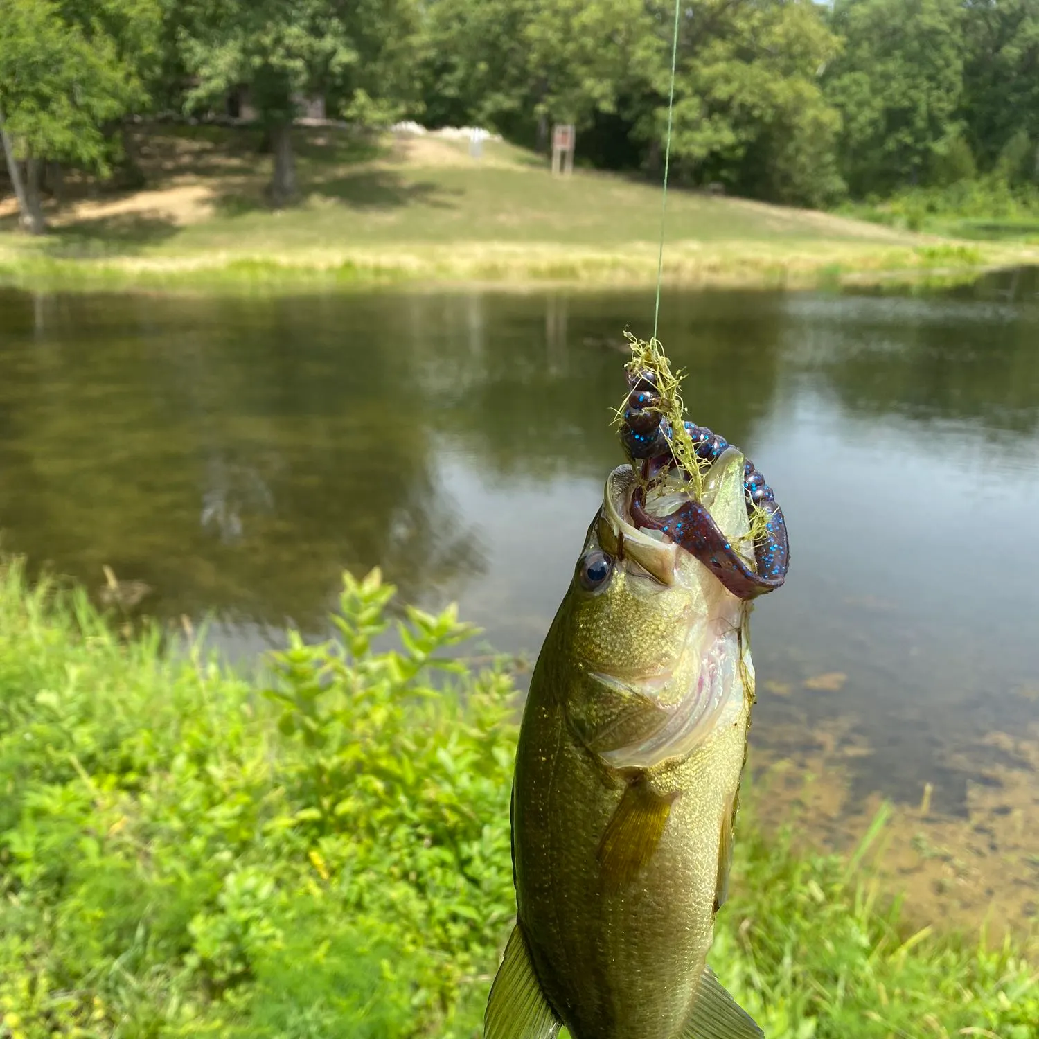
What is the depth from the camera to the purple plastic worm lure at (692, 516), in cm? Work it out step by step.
Opposite edges: (620, 424), (785, 577)
True size parallel to the image plane: about 7.2 cm
Size in the image = sqrt((785 - 620)^2 + (577 - 424)^2) = 225 px
Focal length: about 1070 px
Depth = focal length * true size / size in the image = 1070 * 7.2 / 225 = 34.2 cm
